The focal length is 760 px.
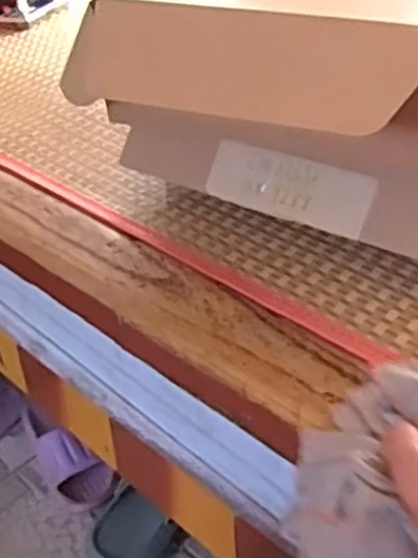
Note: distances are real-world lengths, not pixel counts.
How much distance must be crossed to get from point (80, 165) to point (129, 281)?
21.3 cm

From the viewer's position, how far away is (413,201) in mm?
533

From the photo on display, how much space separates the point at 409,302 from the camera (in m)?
0.529

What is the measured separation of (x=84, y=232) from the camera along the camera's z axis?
2.046ft

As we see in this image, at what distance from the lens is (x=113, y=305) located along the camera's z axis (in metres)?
0.555

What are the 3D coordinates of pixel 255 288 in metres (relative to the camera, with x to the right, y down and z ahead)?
(0.033, 0.007, 0.550)

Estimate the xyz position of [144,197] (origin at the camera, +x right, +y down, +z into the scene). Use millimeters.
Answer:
(-58, -74, 681)

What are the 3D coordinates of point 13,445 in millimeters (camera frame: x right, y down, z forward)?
(-321, 271, 1248)

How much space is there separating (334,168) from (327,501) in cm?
25.3

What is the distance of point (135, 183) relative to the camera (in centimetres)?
70.4

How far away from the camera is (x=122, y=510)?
42.67 inches

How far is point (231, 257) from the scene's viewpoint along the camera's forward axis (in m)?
0.588

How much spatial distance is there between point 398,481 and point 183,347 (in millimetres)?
185

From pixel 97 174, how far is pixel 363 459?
1.410 feet

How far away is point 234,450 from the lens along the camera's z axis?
0.588 meters

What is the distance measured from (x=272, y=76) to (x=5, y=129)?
0.431 meters

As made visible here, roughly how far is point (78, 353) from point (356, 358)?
0.303 meters

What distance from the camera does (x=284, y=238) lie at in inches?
23.58
